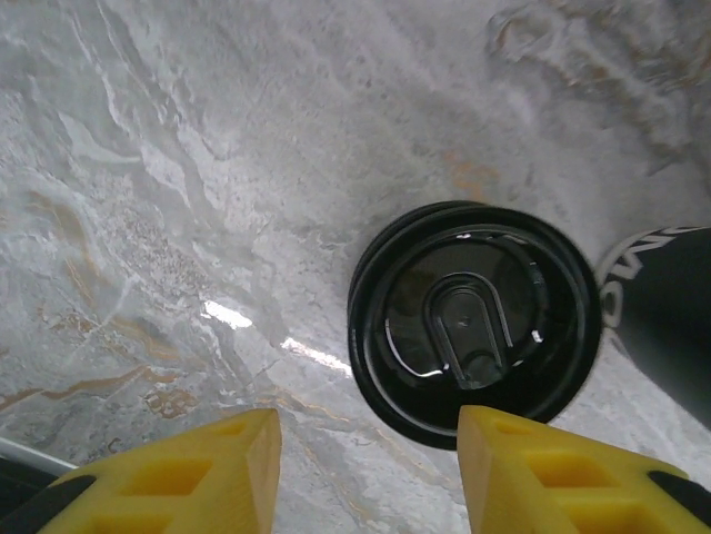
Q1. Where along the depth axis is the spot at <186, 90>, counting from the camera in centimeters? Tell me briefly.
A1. That's 19 centimetres.

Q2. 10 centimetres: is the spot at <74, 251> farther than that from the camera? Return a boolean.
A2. True

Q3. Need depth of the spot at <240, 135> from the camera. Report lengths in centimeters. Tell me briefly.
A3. I'd estimate 19 centimetres.

